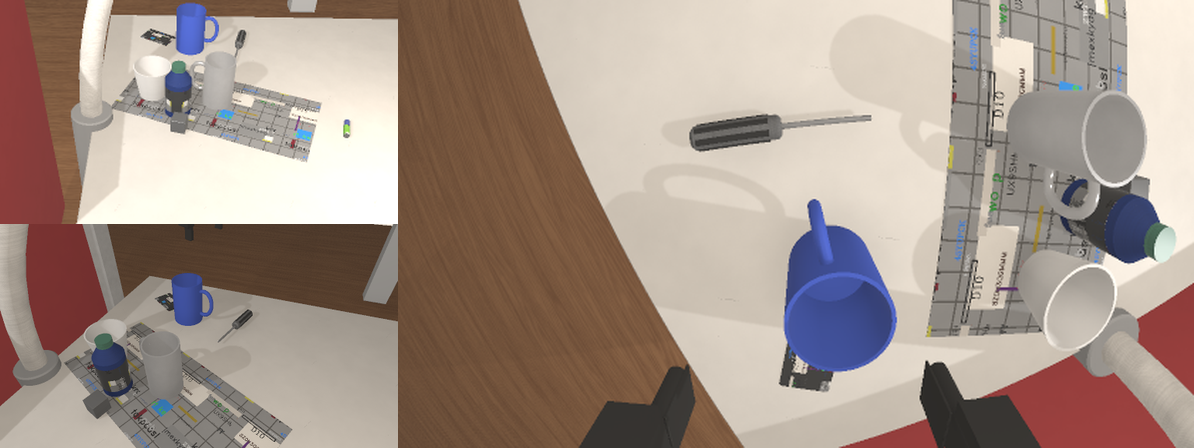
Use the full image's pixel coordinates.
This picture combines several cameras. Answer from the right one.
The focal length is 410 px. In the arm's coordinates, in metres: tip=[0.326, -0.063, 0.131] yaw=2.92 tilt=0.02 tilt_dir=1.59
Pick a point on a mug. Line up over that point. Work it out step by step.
Mug: pixel (836, 307)
Where the gripper would land: (803, 224)
Gap right in the picture ≈ 0.029 m
Gap up in the picture ≈ -0.073 m
Picture right, in the arm's axes = (cos(yaw), sin(yaw)) = (cos(2.92), sin(2.92)) = (-0.976, 0.220)
Picture up, in the arm's axes = (-sin(yaw), cos(yaw)) = (-0.220, -0.976)
Move = gap right · picture right + gap up · picture up = 0.029 · (-0.976, 0.220) + (-0.073) · (-0.220, -0.976) = (-0.012, 0.078) m
New position = tip + move = (0.326, -0.063) + (-0.012, 0.078) = (0.314, 0.015) m
Distance to move = √((-0.012)² + 0.078²) = 0.079 m
Lined up before the move (within 0.02 m)? 0.079 ≥ 0.02, so no
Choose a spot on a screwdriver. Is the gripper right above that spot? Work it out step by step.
Screwdriver: pixel (752, 129)
Where the gripper would land: (803, 224)
Gap right in the picture ≈ -0.040 m
Gap up in the picture ≈ 0.085 m
Picture right, in the arm's axes = (cos(yaw), sin(yaw)) = (cos(2.92), sin(2.92)) = (-0.976, 0.220)
Picture up, in the arm's axes = (-sin(yaw), cos(yaw)) = (-0.220, -0.976)
Move = gap right · picture right + gap up · picture up = -0.040 · (-0.976, 0.220) + 0.085 · (-0.220, -0.976) = (0.020, -0.092) m
New position = tip + move = (0.326, -0.063) + (0.020, -0.092) = (0.346, -0.155) m
Distance to move = √(0.020² + (-0.092)²) = 0.094 m
Lined up (within 0.02 m)? 0.094 ≥ 0.02, so no
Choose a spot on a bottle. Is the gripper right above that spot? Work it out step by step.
Bottle: pixel (1121, 224)
Where the gripper would land: (803, 224)
Gap right in the picture ≈ 0.262 m
Gap up in the picture ≈ 0.027 m
Picture right, in the arm's axes = (cos(yaw), sin(yaw)) = (cos(2.92), sin(2.92)) = (-0.976, 0.220)
Picture up, in the arm's axes = (-sin(yaw), cos(yaw)) = (-0.220, -0.976)
Move = gap right · picture right + gap up · picture up = 0.262 · (-0.976, 0.220) + 0.027 · (-0.220, -0.976) = (-0.262, 0.031) m
New position = tip + move = (0.326, -0.063) + (-0.262, 0.031) = (0.064, -0.032) m
Distance to move = √((-0.262)² + 0.031²) = 0.264 m
Lined up (within 0.02 m)? 0.264 ≥ 0.02, so no
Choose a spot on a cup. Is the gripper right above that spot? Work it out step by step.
Cup: pixel (1074, 299)
Where the gripper would land: (803, 224)
Gap right in the picture ≈ 0.279 m
Gap up in the picture ≈ -0.070 m
Picture right, in the arm's axes = (cos(yaw), sin(yaw)) = (cos(2.92), sin(2.92)) = (-0.976, 0.220)
Picture up, in the arm's axes = (-sin(yaw), cos(yaw)) = (-0.220, -0.976)
Move = gap right · picture right + gap up · picture up = 0.279 · (-0.976, 0.220) + (-0.070) · (-0.220, -0.976) = (-0.257, 0.130) m
New position = tip + move = (0.326, -0.063) + (-0.257, 0.130) = (0.069, 0.067) m
Distance to move = √((-0.257)² + 0.130²) = 0.288 m
Lined up (within 0.02 m)? 0.288 ≥ 0.02, so no
